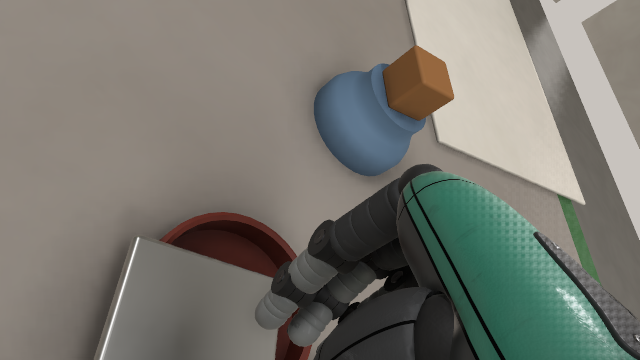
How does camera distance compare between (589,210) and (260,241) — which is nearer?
(260,241)

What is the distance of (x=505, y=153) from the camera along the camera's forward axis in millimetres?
612

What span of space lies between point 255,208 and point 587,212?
3.52 meters

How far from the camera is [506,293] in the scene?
8.6cm

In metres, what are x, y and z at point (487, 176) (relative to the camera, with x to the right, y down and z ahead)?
(0.210, -0.004, 0.564)

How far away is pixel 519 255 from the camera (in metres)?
0.09

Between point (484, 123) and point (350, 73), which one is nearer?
point (350, 73)

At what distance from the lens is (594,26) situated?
587.0 cm

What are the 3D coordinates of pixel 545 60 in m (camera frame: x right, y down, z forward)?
(2.085, -1.105, 4.153)

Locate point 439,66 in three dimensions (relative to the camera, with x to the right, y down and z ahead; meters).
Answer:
(0.099, -0.094, 0.370)

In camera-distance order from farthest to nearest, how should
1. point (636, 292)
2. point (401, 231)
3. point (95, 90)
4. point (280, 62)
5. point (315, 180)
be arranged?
point (636, 292)
point (280, 62)
point (315, 180)
point (95, 90)
point (401, 231)

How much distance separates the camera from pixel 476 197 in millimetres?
117

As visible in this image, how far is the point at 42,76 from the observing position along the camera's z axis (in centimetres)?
26.0

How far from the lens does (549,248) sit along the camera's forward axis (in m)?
0.10

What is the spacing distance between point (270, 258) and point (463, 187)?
0.644ft

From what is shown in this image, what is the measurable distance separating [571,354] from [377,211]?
8.1 centimetres

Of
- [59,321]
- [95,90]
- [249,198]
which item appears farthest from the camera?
[249,198]

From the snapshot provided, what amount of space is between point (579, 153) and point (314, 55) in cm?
386.5

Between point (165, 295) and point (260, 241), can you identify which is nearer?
point (165, 295)

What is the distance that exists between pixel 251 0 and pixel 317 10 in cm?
8.8

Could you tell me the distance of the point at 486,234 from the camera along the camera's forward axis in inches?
4.00

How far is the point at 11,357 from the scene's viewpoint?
200 mm

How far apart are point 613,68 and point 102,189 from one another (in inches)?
261.84
